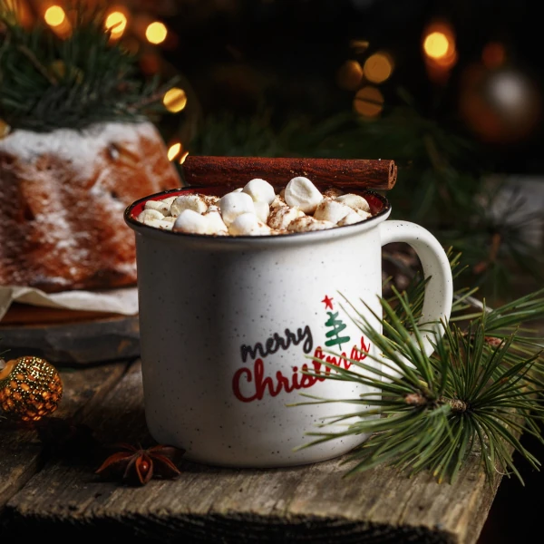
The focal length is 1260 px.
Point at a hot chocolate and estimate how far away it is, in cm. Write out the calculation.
Location: (258, 210)
Edge pixels: (137, 218), (369, 207)
Size in pixels = sqrt((369 - 137)^2 + (218 - 207)^2) = 232 px
Actual size ≈ 8.1 cm
Depth = focal length * actual size / size in pixels = 1260 * 8.1 / 232 = 44.0 cm
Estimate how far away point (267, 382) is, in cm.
42.7
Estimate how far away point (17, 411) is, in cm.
47.5
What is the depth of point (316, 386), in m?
0.43
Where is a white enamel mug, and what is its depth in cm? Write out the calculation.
Location: (263, 332)
Edge pixels: (146, 400), (429, 234)
Size in pixels = sqrt((429 - 146)^2 + (400 - 234)^2) = 328 px
Actual size ≈ 11.2 cm
Depth = focal length * actual size / size in pixels = 1260 * 11.2 / 328 = 43.0 cm
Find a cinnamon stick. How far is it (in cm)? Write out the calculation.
Location: (291, 170)
Edge pixels: (182, 168), (396, 173)
Size in pixels = sqrt((396 - 182)^2 + (173 - 168)^2) = 214 px
Actual size ≈ 8.0 cm
Depth = focal length * actual size / size in pixels = 1260 * 8.0 / 214 = 47.1 cm
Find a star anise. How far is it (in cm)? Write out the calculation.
Location: (141, 463)
Edge pixels: (97, 469), (184, 451)
Size in pixels = sqrt((184 - 97)^2 + (469 - 451)^2) = 89 px
Actual size ≈ 3.1 cm
Depth = focal length * actual size / size in pixels = 1260 * 3.1 / 89 = 43.9 cm
